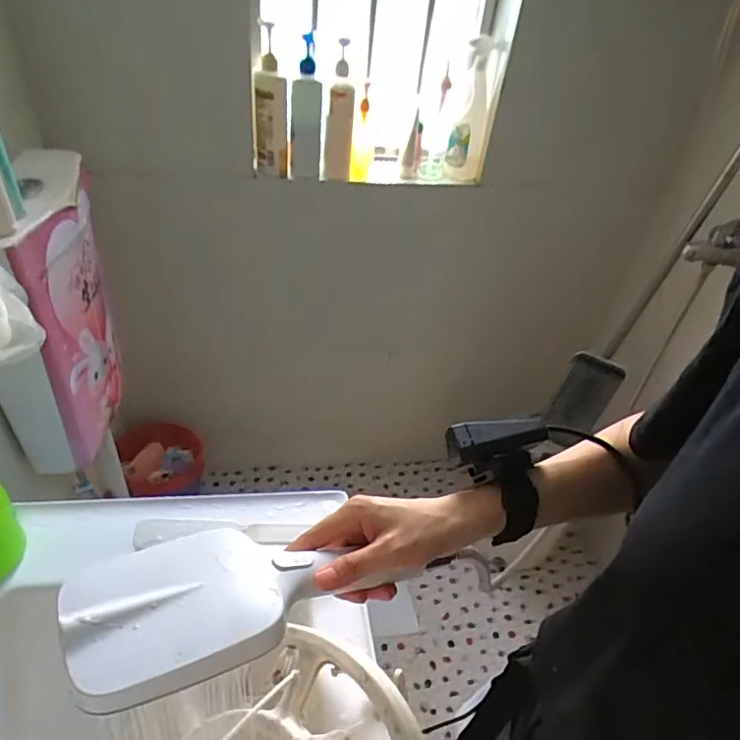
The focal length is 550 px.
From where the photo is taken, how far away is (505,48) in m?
1.179

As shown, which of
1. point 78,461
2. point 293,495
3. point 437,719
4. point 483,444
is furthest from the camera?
point 437,719

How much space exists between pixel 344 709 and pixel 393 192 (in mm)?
1046

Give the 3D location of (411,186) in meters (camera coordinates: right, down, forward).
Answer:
(0.082, -0.368, 1.251)

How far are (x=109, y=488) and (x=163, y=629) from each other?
0.904 metres

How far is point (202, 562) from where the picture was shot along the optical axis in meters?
0.334

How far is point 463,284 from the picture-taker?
1.578 meters

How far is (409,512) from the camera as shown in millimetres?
379

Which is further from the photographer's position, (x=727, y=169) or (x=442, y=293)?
(x=442, y=293)

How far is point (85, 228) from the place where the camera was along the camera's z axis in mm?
842

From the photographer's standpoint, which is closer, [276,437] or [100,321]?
[100,321]

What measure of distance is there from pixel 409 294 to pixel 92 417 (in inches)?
35.62

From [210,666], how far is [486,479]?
0.228 meters

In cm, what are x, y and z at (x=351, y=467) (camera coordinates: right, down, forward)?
(-6.2, 32.0, 173.3)

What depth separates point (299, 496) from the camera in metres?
0.618

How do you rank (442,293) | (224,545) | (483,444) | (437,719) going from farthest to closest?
1. (442,293)
2. (437,719)
3. (483,444)
4. (224,545)

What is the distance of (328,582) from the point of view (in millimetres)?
346

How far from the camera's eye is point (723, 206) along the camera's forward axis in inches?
41.67

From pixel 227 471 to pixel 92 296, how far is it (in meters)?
0.958

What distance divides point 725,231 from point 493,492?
0.895 metres

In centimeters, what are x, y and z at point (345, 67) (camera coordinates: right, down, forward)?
(-5.0, -53.1, 111.5)

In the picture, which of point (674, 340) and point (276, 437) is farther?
point (276, 437)

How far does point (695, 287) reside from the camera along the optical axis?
1.098 meters
